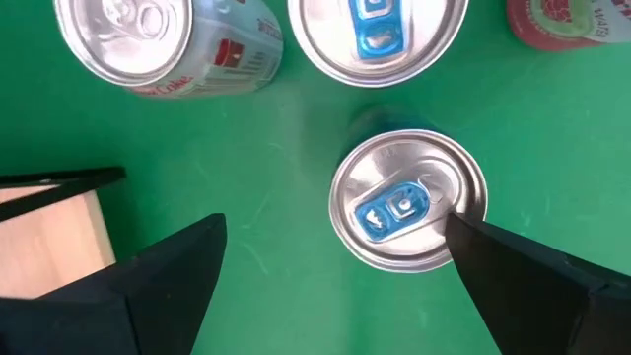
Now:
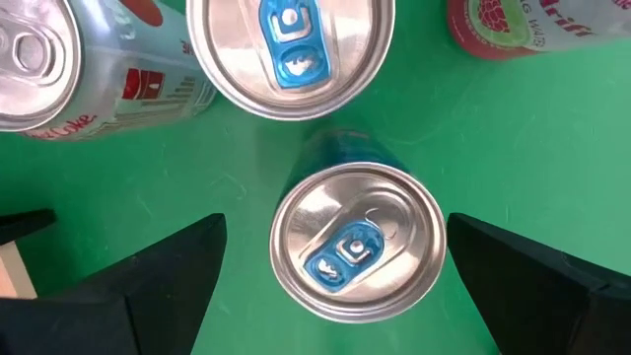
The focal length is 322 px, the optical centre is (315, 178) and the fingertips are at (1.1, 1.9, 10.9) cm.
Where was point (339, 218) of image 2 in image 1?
[395, 177]
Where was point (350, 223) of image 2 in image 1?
[403, 182]
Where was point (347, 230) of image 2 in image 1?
[399, 188]
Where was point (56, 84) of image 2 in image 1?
[167, 48]
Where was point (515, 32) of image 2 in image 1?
[577, 21]
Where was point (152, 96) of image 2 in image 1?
[233, 65]
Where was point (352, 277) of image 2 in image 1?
[394, 231]
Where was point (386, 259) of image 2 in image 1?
[428, 221]
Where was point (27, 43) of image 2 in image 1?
[149, 13]
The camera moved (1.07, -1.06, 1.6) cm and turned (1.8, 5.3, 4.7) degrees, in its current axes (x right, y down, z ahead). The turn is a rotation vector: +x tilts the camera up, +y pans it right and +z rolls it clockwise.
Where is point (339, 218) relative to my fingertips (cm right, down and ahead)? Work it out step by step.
Same point in image 1: (395, 177)
Lens distortion: small
With the camera's turn undone = (395, 177) rotated by (-1.8, -5.3, -4.7) degrees = (364, 182)
Shift in y = 182 - 218 = -36 px
Pixels from centre = 182 - 178 = 4 px
Depth = (focal length * move down - pixels from centre * move ahead) / shift = (322 * (-1.06) - 4 * 1.6) / (-36) = (-341.32 - 6.4) / (-36) = -347.72 / (-36) = 9.7 cm
Right of the camera = (x - centre x) * depth / focal length = (339 - 315) * 9.7 / 322 = 0.7 cm
Down from the camera = (y - centre y) * depth / focal length = (218 - 178) * 9.7 / 322 = 1.2 cm
From the fingertips = (right, down, depth) - fingertips = (0.7, 1.2, 9.7) - (1.1, 1.9, 10.9) = (-0.4, -0.7, -1.2) cm
Is that point where the fingertips would close? maybe
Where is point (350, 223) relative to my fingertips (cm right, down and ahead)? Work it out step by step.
Same point in image 1: (403, 182)
Lens distortion: small
With the camera's turn undone = (403, 182) rotated by (-1.8, -5.3, -4.7) degrees = (372, 186)
Shift in y = 186 - 223 = -37 px
Pixels from centre = 186 - 178 = 8 px
Depth = (focal length * move down - pixels from centre * move ahead) / shift = (322 * (-1.06) - 8 * 1.6) / (-37) = (-341.32 - 12.8) / (-37) = -354.12 / (-37) = 9.6 cm
Right of the camera = (x - centre x) * depth / focal length = (350 - 315) * 9.6 / 322 = 1.0 cm
Down from the camera = (y - centre y) * depth / focal length = (223 - 178) * 9.6 / 322 = 1.3 cm
From the fingertips = (right, down, depth) - fingertips = (1.0, 1.3, 9.6) - (1.1, 1.9, 10.9) = (-0.1, -0.6, -1.3) cm
Is that point where the fingertips would close? yes
